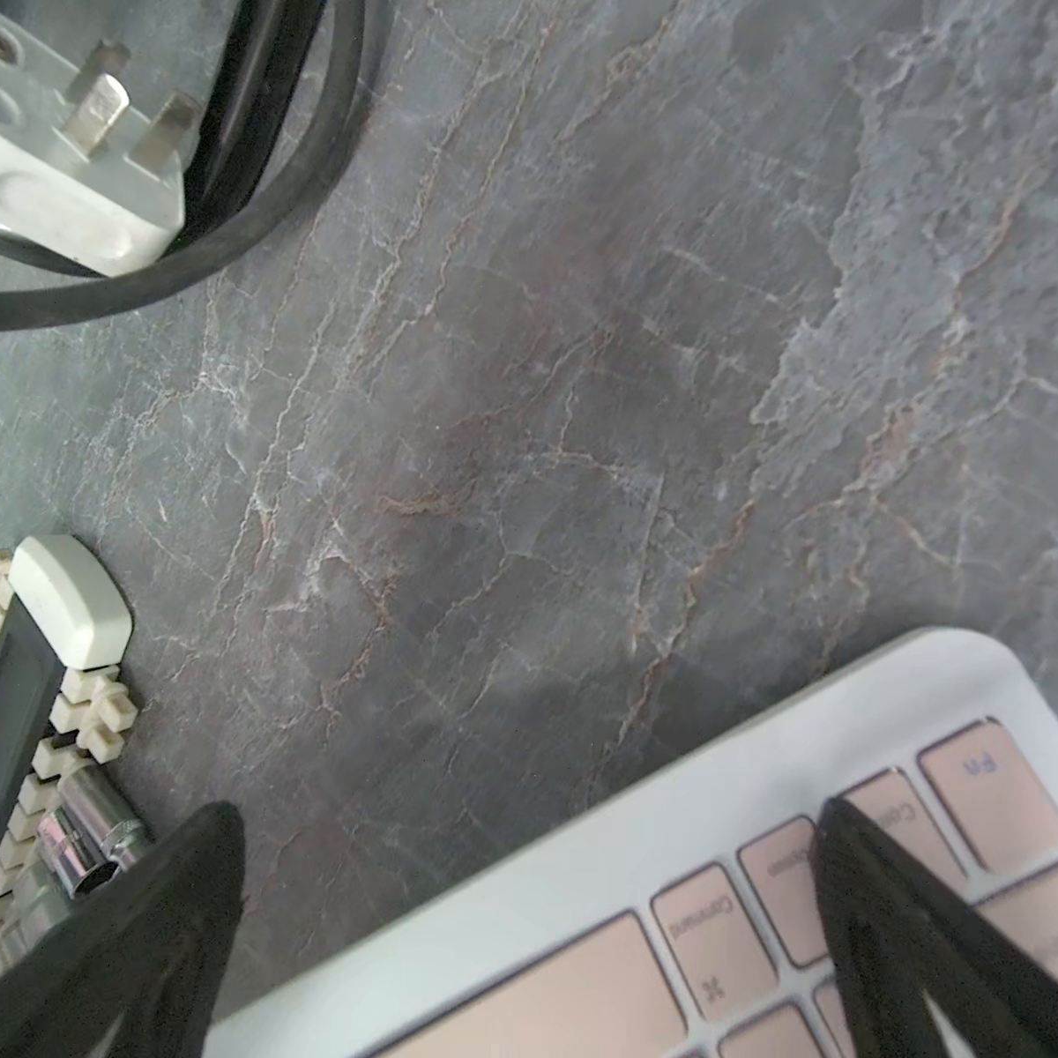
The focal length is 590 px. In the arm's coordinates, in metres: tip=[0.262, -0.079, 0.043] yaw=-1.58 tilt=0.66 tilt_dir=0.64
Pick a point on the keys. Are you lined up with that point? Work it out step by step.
Keys: at (519, 988)
Spot straight below the gripper: (607, 768)
Offset right in the picture ≈ -0.005 m
Offset up in the picture ≈ -0.026 m
Picture right, in the arm's axes = (cos(yaw), sin(yaw)) = (cos(-1.58), sin(-1.58)) = (-0.009, -1.000)
Picture up, in the arm's axes = (-sin(yaw), cos(yaw)) = (1.000, -0.009)
Move = offset right × picture right + offset up × picture up = -0.005 × (-0.009, -1.000) + (-0.026) × (1.000, -0.009) = (-0.026, 0.005) m
New position = tip + move = (0.262, -0.079) + (-0.026, 0.005) = (0.236, -0.074) m
Length of the move = √((-0.026)² + 0.005²) = 0.026 m
Lined up (within 0.02 m)? 0.026 ≥ 0.02, so no
